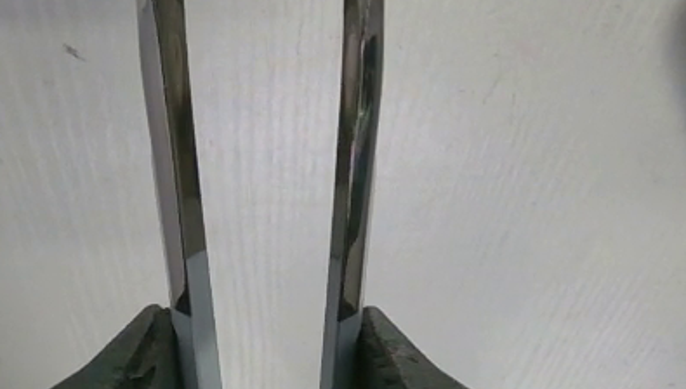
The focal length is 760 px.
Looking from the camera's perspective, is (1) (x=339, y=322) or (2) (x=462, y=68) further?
(2) (x=462, y=68)

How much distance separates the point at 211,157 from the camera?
0.803 ft

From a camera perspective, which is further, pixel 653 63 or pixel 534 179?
pixel 534 179

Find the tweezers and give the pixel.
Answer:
[162,56]

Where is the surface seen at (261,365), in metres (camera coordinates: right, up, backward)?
(-0.039, -0.080, -0.347)

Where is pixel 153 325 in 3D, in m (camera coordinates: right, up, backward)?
(-0.031, -0.021, -0.121)

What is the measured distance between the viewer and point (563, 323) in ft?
1.186

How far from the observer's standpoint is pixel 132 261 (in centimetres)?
27.8

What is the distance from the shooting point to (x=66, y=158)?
0.235 meters

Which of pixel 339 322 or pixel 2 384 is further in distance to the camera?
pixel 2 384

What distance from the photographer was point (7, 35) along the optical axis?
0.199m

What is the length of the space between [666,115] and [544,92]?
48 mm

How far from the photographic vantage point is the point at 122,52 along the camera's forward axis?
0.686 ft

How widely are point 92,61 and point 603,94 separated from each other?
16.1 centimetres

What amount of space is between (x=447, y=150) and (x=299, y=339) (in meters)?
0.122

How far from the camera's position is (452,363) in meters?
0.373

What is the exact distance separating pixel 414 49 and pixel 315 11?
0.034 m

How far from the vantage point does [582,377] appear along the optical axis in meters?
0.408
